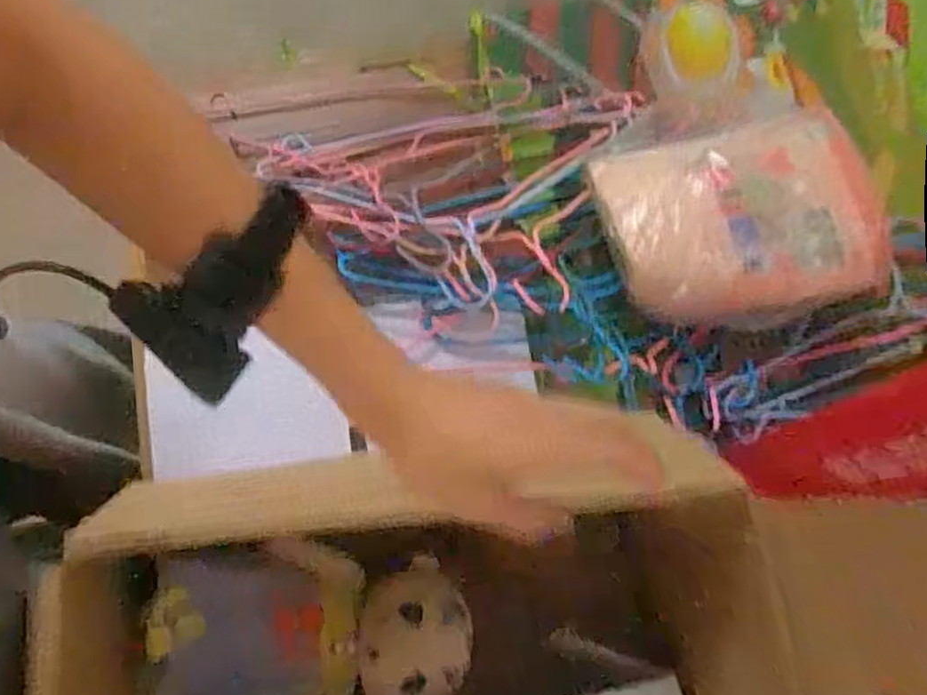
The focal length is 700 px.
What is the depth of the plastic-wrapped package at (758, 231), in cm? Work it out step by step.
Edge pixels: (611, 252), (879, 192)
Actual size ≈ 27.0 cm
Size in the image = √((879 − 611)² + (252 − 192)²) = 275 px
Depth = focal length × actual size ÷ size in the image = 700 × 27.0 ÷ 275 = 68.7 cm
